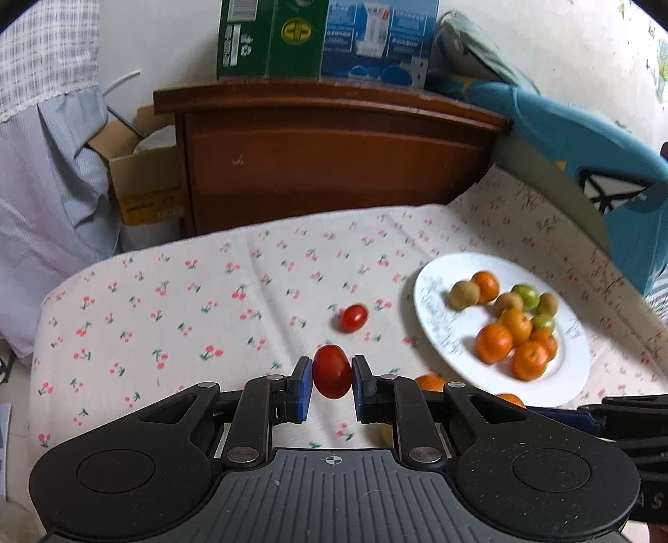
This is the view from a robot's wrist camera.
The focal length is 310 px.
**Question:** Work out how far pixel (345, 188) is from the camera's viewpoint. [cm]
**Answer:** approx. 41 cm

**Question:** Please determine whether pixel (107, 394) is closer to the camera than pixel (409, 285).
**Answer:** yes

**Question:** Estimate the camera's range to pixel (454, 254). [cm]
**Answer:** approx. 34 cm

